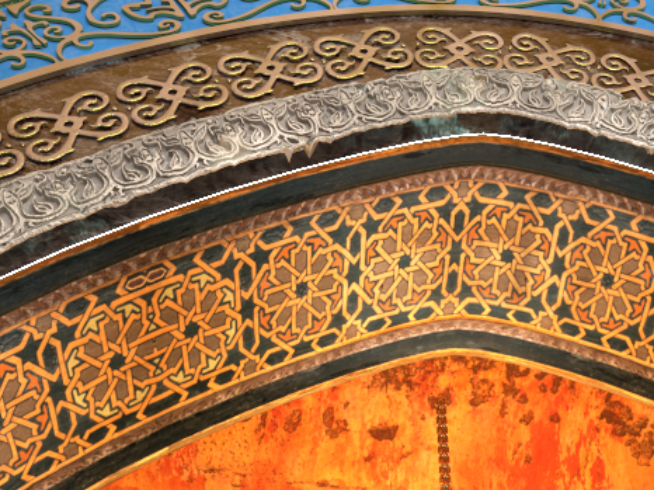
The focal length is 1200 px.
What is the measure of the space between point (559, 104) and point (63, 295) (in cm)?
166

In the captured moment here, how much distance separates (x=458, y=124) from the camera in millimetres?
4057

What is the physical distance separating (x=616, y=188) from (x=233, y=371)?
1.49m

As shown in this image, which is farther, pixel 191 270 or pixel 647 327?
pixel 647 327

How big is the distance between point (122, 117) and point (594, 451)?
3511mm

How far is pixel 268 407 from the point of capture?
4644mm

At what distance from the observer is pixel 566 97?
13.2 ft

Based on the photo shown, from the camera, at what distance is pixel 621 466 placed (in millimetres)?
6399

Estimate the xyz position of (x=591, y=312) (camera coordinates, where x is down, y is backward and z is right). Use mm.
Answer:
(257, -4432, 1002)

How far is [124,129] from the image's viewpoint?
4006mm

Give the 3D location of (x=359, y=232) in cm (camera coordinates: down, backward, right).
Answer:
(-4, -419, 12)

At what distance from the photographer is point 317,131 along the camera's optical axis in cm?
388

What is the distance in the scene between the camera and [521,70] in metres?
4.28

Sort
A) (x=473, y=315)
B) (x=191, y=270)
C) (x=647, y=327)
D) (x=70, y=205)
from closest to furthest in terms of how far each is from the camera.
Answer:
(x=70, y=205), (x=191, y=270), (x=647, y=327), (x=473, y=315)

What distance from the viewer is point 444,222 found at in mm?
4290

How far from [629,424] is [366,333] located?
2.42m

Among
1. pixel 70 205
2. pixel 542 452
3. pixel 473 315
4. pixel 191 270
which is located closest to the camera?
pixel 70 205

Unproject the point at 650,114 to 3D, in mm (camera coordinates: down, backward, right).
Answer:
(-447, -3965, 1093)

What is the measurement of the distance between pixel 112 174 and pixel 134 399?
0.89m

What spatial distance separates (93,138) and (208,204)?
0.46 meters

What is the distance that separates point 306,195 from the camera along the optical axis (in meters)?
3.98

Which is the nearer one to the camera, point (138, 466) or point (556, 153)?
point (556, 153)

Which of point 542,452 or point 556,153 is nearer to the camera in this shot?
point 556,153
